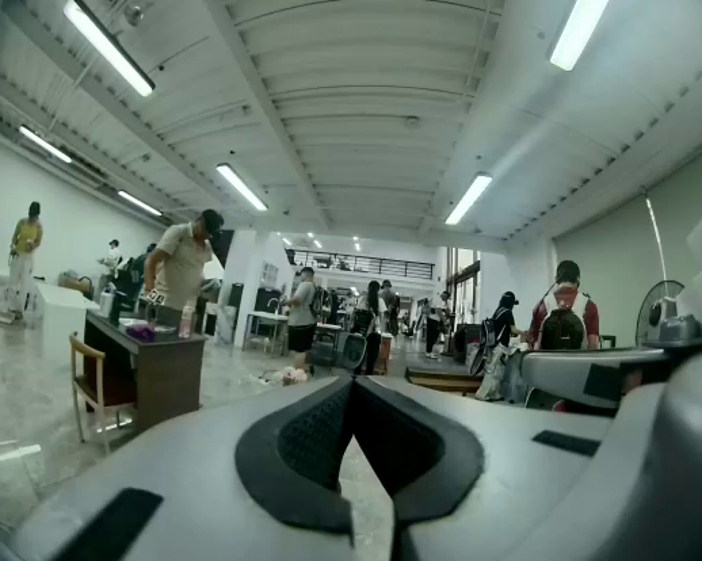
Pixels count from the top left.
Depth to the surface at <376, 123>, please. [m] Close to 1.685 metres.
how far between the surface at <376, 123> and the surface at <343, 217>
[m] I'd say 2.276 metres.
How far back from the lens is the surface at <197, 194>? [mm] I'd say 3370 millimetres.
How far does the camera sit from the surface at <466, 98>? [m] 1.203 metres, roughly.
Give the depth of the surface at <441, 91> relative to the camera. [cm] Somewhere near 120.9 centimetres.
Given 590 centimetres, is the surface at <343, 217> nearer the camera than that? yes
